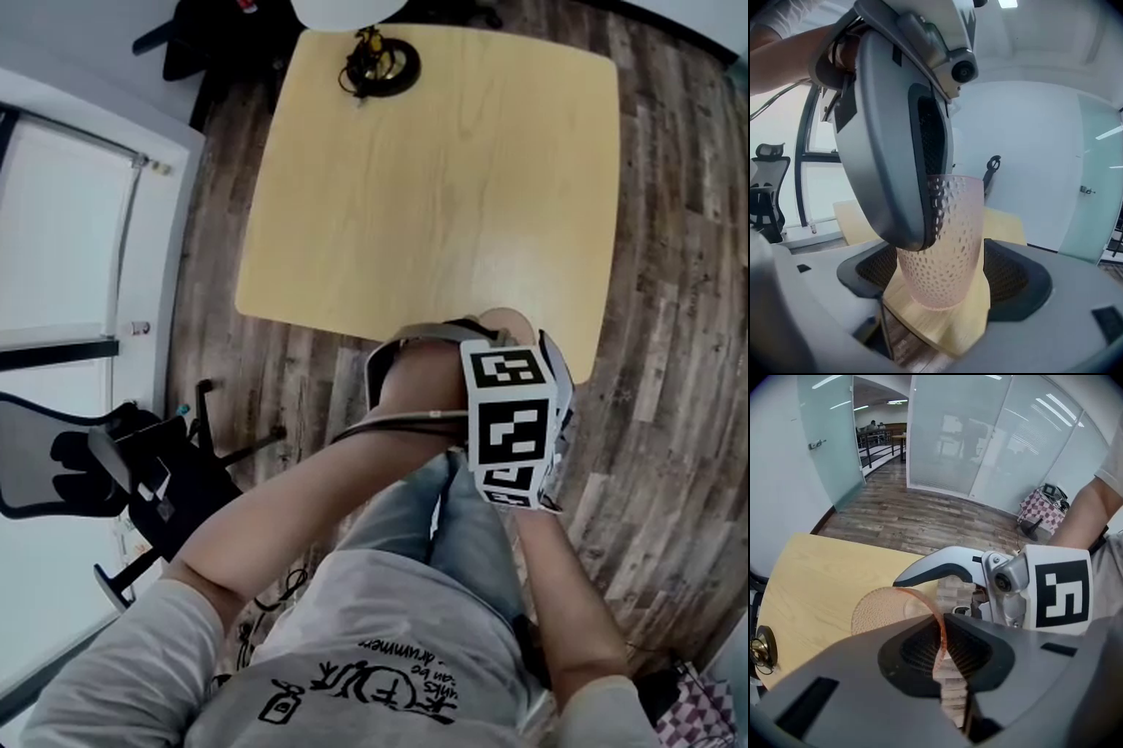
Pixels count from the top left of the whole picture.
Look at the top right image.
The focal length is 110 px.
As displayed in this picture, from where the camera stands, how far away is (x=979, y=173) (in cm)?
153.8

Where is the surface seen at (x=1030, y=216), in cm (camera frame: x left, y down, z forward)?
(-122.0, 39.5, 115.7)

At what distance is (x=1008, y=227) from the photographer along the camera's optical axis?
356 millimetres

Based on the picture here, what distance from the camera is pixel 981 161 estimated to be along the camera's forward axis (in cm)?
150.5

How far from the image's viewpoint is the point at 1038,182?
1.089 metres

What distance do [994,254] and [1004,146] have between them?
5.423ft

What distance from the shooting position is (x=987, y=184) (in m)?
1.069

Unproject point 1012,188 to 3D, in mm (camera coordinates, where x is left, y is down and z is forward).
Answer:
(-1005, 25, 1288)

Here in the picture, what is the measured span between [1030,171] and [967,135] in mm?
1033

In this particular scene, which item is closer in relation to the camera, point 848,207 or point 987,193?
point 848,207

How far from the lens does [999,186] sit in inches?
54.48

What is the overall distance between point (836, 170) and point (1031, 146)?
2403 mm

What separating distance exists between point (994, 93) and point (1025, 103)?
1.656 ft

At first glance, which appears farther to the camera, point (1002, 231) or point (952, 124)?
point (952, 124)

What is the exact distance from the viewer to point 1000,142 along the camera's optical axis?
1.339 m

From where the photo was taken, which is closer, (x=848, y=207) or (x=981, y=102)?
(x=848, y=207)

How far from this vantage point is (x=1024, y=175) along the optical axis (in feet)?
3.922

